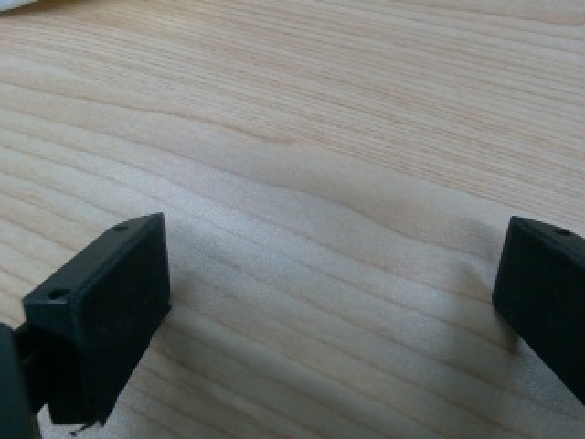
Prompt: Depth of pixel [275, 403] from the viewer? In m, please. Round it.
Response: 0.09m

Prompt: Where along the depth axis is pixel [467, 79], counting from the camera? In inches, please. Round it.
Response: 5in

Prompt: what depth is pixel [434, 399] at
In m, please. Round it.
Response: 0.09m

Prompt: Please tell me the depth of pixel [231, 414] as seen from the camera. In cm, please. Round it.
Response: 9cm

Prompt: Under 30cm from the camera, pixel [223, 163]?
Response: Yes

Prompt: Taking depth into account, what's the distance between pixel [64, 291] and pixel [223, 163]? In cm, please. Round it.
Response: 7cm

